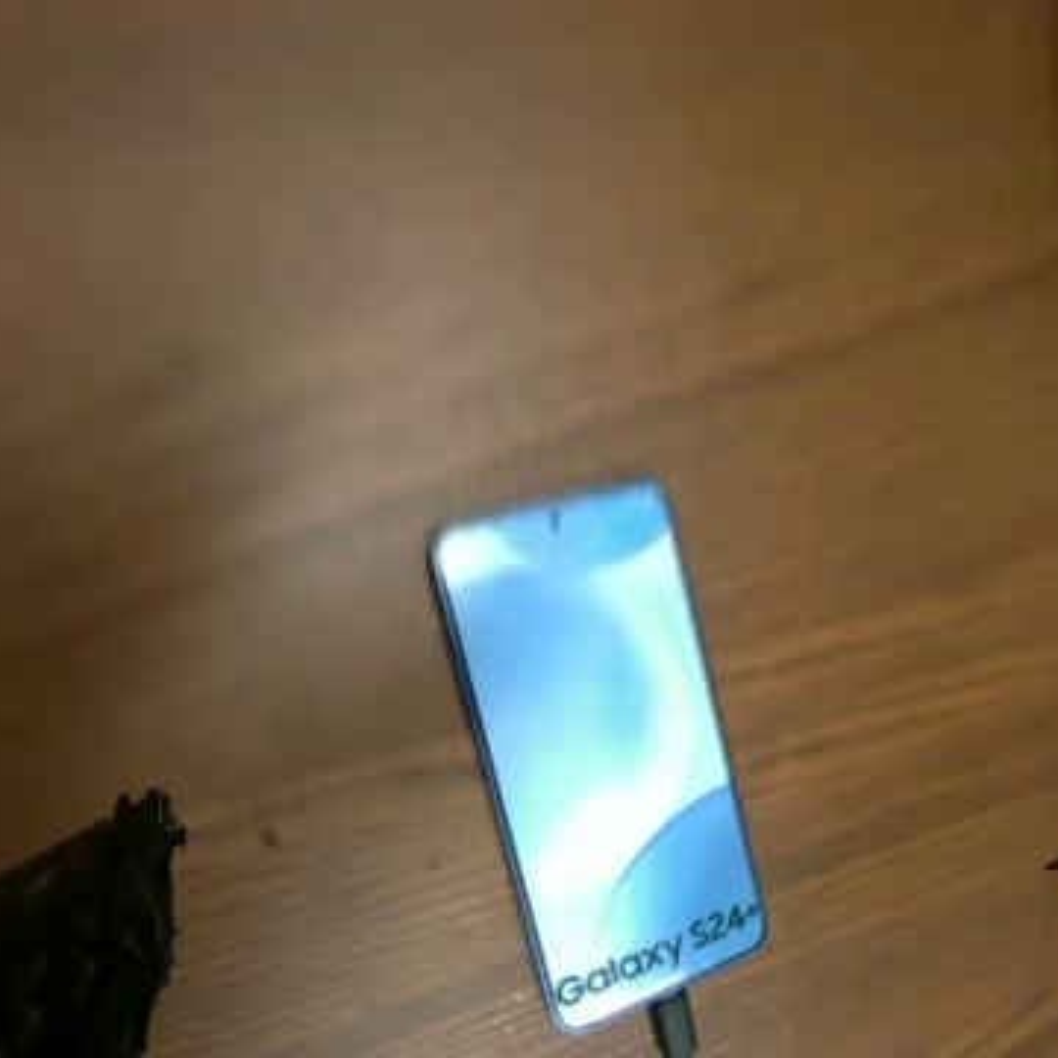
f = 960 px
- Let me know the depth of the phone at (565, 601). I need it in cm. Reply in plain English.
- The z-distance from the camera to the phone at (565, 601) is 29 centimeters.
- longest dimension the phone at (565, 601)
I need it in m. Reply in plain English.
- Measured end to end, the phone at (565, 601) is approximately 0.16 meters.
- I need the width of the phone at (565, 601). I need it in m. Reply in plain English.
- In reality, the phone at (565, 601) is 0.07 meters wide.
